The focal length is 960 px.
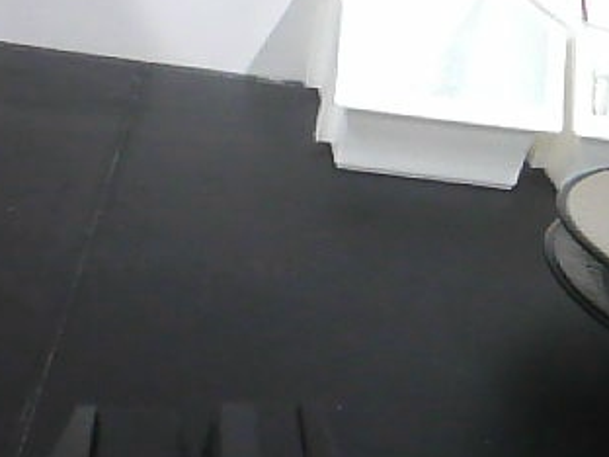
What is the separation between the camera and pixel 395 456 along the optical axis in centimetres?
40.5

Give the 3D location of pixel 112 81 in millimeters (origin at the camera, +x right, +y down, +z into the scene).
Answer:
(-160, -123, 794)

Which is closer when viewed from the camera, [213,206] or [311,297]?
[311,297]

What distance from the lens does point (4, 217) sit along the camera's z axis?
1.776 feet

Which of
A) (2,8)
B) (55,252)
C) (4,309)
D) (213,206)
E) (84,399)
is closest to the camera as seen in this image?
(84,399)

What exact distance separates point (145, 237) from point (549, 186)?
324mm

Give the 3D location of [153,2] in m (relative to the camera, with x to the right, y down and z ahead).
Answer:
(-0.133, -0.198, 0.842)

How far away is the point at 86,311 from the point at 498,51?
0.44 meters

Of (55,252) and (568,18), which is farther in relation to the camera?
(568,18)

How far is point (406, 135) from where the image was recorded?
0.68 m

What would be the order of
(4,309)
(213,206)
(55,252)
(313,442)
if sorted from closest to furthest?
(313,442)
(4,309)
(55,252)
(213,206)

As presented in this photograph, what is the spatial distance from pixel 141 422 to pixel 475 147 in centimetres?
59.6

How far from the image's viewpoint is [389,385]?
17.79 inches

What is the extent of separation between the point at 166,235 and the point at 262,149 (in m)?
0.17

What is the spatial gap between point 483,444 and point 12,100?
45.5 centimetres

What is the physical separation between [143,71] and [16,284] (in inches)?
15.32

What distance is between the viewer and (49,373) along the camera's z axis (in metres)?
0.41

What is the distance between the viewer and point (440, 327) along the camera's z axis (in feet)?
1.68

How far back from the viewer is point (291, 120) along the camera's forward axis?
774 millimetres

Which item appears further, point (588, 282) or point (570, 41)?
point (570, 41)

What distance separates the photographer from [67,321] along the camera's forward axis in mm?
455

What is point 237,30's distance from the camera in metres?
0.86

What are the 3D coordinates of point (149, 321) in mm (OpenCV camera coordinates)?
(-76, 46, 468)
